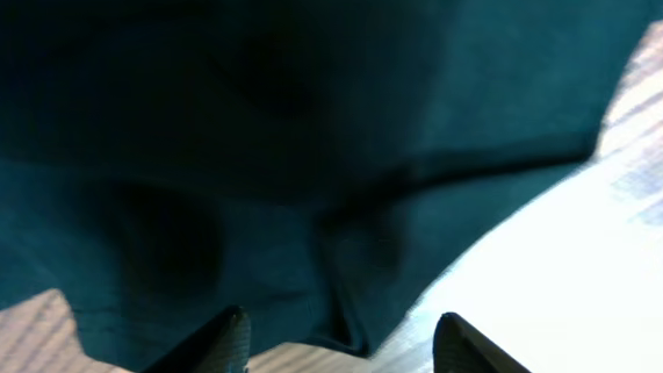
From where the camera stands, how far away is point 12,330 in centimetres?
13.9

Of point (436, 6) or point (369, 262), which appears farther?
point (369, 262)

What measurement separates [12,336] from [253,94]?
13.0cm

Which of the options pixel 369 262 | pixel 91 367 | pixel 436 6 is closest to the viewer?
pixel 436 6

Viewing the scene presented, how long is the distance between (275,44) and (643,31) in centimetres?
9.9

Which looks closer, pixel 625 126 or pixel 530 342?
pixel 625 126

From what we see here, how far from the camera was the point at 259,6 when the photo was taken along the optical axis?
0.094 metres

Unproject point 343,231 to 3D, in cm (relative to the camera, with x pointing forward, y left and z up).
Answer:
(11.8, -0.4, -1.4)

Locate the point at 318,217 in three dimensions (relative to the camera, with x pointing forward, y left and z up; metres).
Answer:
(0.116, 0.004, -0.010)

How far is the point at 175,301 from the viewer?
0.125 metres

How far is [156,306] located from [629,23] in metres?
0.162

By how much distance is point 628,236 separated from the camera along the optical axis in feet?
0.425

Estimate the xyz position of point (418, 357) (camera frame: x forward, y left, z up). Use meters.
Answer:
(0.153, -0.036, -0.070)

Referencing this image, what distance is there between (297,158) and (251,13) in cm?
3.9

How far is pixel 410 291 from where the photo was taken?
131mm

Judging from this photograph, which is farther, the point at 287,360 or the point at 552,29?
the point at 287,360

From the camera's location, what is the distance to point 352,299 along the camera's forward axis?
12.9cm

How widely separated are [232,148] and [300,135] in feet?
0.063

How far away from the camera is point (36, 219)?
0.111 metres

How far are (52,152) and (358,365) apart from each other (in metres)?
0.130

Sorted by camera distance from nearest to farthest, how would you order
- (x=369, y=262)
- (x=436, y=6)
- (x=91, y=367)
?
1. (x=436, y=6)
2. (x=369, y=262)
3. (x=91, y=367)

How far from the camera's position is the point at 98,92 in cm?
10.2

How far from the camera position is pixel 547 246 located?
13.1 cm
